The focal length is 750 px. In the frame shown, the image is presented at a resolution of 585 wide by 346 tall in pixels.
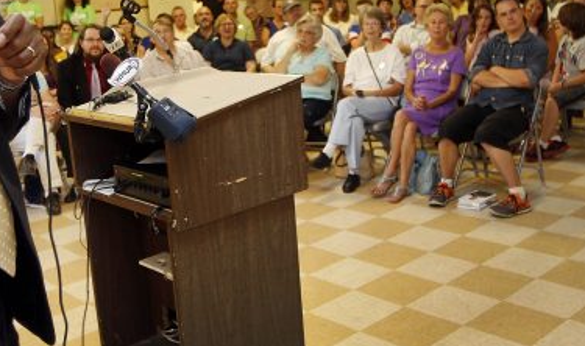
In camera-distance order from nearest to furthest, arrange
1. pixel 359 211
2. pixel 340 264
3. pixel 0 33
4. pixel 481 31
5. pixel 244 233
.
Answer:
pixel 0 33 < pixel 244 233 < pixel 340 264 < pixel 359 211 < pixel 481 31

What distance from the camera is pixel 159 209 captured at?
2007mm

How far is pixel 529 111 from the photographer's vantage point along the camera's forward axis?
4.82m

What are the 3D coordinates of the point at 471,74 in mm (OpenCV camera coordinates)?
(1171, -650, 4958)

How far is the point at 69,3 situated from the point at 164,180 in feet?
25.9

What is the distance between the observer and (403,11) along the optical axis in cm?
852

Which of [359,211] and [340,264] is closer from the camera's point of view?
[340,264]

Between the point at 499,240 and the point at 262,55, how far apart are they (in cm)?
321

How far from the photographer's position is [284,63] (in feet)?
19.8

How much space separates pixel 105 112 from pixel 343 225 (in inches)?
103

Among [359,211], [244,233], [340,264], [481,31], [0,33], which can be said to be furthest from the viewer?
[481,31]

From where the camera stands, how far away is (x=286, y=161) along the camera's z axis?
87.7 inches

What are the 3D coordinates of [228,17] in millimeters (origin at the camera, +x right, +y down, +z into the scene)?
(-534, -1292, 6218)

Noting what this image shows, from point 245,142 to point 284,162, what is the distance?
17cm

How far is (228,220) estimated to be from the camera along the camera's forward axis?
2.14 m

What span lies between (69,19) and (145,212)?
7.64 m

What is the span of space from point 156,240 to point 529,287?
179 cm

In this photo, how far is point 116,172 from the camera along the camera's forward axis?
223 centimetres

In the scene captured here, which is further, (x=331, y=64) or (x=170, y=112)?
(x=331, y=64)

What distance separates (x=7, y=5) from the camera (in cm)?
858

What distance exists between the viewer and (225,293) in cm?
217

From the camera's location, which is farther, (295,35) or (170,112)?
(295,35)

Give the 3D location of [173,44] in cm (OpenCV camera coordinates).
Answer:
(-83, -90, 520)
